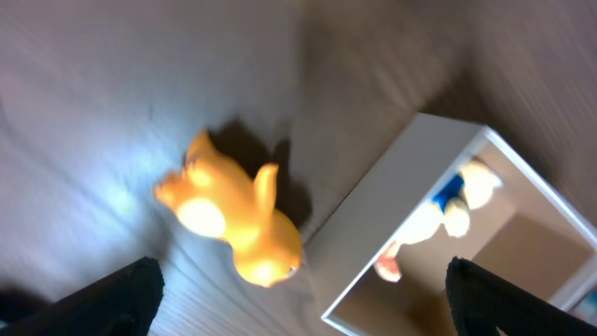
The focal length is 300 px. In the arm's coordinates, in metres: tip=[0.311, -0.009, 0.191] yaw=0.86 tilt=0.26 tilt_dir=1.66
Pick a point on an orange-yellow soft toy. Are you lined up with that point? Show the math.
Orange-yellow soft toy: at (220, 203)
Going straight down, the gripper lands at: (261, 147)
Offset right in the picture ≈ -0.035 m
Offset up in the picture ≈ -0.030 m
Picture right, in the arm's axes = (cos(yaw), sin(yaw)) = (cos(0.86), sin(0.86)) = (0.652, 0.758)
Picture up, in the arm's axes = (-sin(yaw), cos(yaw)) = (-0.758, 0.652)
Move = offset right · picture right + offset up · picture up = -0.035 · (0.652, 0.758) + (-0.030) · (-0.758, 0.652) = (0.000, -0.046) m
Target = tip + move = (0.311, -0.009) + (0.000, -0.046) = (0.311, -0.055) m
Length of the move = √(0.000² + (-0.046)²) = 0.046 m
Lined up (within 0.02 m)? 0.046 ≥ 0.02, so no
